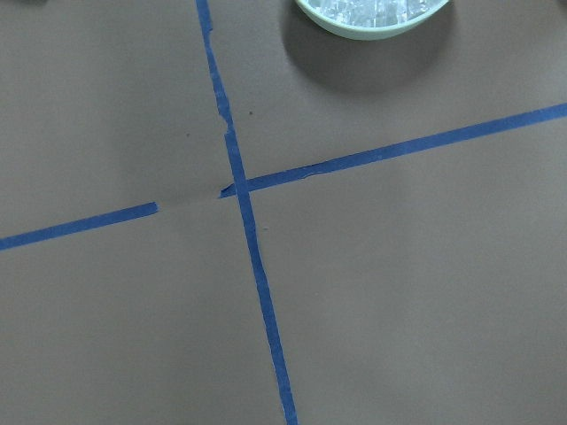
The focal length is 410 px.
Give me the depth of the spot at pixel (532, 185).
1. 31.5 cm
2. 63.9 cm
1
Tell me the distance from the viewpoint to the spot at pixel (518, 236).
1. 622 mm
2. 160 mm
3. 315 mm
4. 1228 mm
3
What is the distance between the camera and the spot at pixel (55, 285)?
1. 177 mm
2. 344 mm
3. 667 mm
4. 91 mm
2
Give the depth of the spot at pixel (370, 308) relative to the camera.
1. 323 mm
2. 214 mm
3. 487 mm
1
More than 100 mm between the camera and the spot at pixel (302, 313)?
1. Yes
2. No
1
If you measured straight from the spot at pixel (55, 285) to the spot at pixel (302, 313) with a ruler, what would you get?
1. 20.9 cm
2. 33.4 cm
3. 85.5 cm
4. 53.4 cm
1
